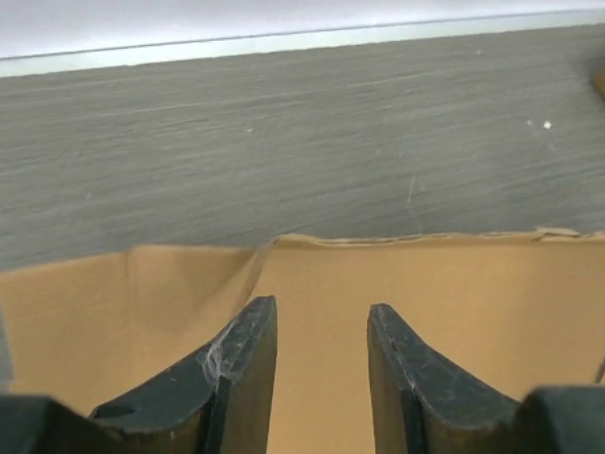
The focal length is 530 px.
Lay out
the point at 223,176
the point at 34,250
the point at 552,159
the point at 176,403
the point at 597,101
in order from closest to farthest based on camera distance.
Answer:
1. the point at 176,403
2. the point at 34,250
3. the point at 223,176
4. the point at 552,159
5. the point at 597,101

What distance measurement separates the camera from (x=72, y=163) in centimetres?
40.2

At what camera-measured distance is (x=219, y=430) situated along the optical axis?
0.071 metres

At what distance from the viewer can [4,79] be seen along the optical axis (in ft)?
1.355

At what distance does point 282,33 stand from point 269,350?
0.403m

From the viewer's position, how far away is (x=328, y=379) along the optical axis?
1.139 ft

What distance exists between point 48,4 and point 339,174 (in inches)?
9.76

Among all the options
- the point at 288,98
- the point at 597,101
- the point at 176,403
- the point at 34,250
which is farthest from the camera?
the point at 597,101

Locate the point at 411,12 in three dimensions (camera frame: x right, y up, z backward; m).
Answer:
(0.104, 0.203, -0.508)

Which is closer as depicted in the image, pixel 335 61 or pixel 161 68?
pixel 161 68

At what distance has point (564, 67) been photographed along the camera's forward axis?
529 mm

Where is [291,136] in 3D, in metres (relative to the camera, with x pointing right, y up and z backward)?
(-0.009, 0.075, -0.445)

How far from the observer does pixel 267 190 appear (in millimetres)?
425

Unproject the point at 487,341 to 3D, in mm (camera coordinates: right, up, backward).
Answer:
(124, -77, -350)

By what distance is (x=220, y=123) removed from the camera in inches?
17.18

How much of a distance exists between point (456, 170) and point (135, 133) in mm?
269

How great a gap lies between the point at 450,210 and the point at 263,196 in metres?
0.161

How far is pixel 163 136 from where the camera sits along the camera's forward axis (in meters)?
0.423

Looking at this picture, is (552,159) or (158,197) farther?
(552,159)

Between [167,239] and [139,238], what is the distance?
20 millimetres

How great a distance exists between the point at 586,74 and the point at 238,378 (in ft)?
1.857

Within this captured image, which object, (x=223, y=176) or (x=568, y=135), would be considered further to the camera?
(x=568, y=135)

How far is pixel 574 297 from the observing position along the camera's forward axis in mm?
352
